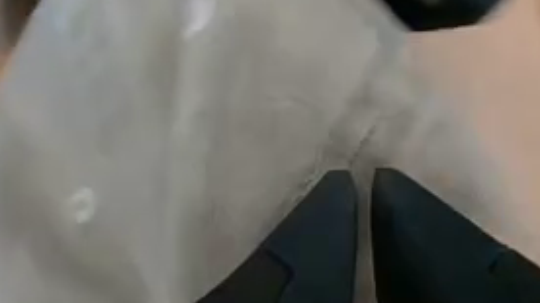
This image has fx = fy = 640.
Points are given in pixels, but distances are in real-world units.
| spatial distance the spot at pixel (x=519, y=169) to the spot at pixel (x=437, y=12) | 20.6 centimeters |
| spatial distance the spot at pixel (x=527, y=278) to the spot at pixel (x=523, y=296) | 0.4 centimeters |
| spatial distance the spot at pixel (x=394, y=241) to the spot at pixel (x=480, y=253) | 1.4 centimeters |
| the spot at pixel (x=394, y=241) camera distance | 8.5 centimeters |
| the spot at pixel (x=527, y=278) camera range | 6.8 centimeters |
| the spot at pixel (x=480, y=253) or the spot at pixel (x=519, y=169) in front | the spot at pixel (x=480, y=253) |
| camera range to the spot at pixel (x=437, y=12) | 21.8 centimeters |
